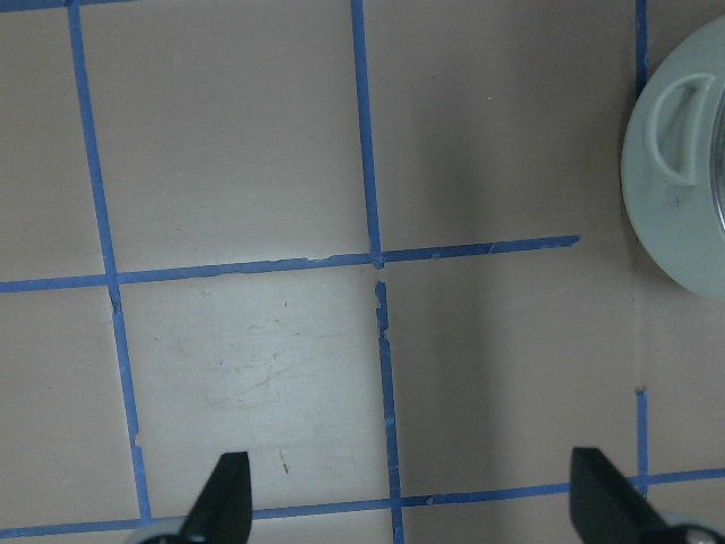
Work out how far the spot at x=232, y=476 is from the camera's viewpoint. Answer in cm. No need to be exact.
13cm
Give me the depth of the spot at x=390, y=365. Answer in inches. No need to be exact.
19in
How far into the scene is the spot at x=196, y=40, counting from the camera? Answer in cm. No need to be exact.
45cm
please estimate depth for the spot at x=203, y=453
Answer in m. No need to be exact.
0.50m
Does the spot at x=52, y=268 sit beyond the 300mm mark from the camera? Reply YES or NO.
YES
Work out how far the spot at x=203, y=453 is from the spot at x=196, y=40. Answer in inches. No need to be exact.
15in
